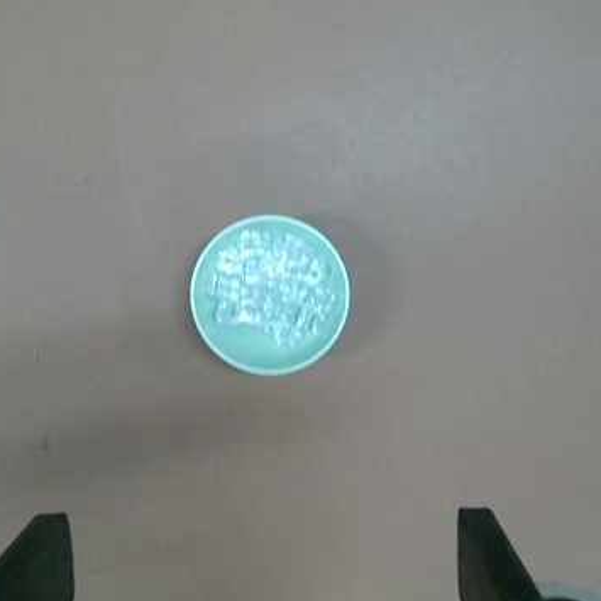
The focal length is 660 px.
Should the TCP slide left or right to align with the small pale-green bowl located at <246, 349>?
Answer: left
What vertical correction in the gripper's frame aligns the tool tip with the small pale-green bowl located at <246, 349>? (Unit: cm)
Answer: down 4.7
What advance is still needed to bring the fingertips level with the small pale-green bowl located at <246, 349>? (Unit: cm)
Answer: 41.5
